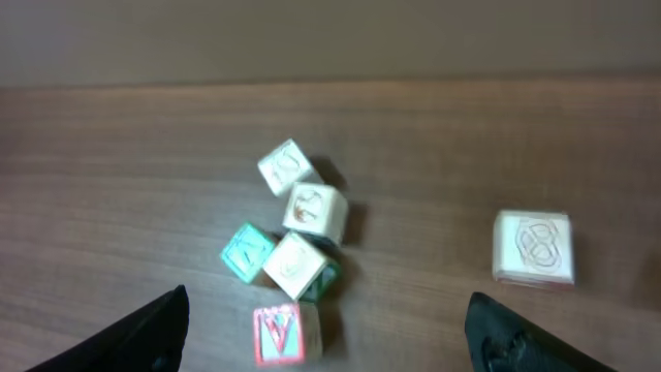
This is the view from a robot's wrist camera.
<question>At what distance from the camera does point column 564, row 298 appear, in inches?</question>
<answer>6.9</answer>
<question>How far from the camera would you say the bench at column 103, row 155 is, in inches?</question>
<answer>13.2</answer>
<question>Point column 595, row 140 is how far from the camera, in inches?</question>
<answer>7.8</answer>
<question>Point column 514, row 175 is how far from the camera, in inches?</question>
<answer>8.1</answer>
